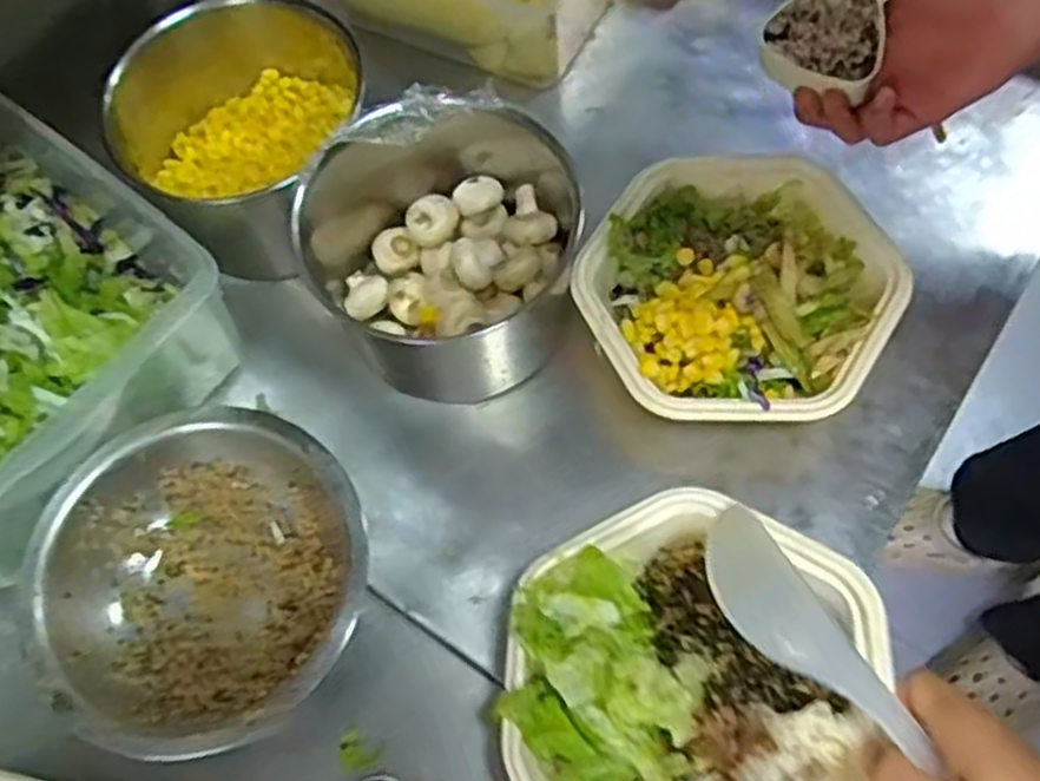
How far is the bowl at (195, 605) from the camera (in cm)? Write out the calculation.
Edges: (193, 409), (193, 759)
True span ~ 21.0 cm
Span in the image = 759 - 409 = 350 px
Focal length ~ 920 px
Distance from the camera = focal length * true span / span in the image = 920 * 21.0 / 350 = 55.2 cm
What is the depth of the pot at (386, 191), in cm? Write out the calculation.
Edges: (443, 93), (443, 403)
True span ~ 20.6 cm
Span in the image = 403 - 93 = 310 px
Distance from the camera = focal length * true span / span in the image = 920 * 20.6 / 310 = 61.1 cm
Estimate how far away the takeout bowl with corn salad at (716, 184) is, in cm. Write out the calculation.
Edges: (569, 288), (913, 288)
True span ~ 22.5 cm
Span in the image = 913 - 569 = 344 px
Distance from the camera = focal length * true span / span in the image = 920 * 22.5 / 344 = 60.2 cm
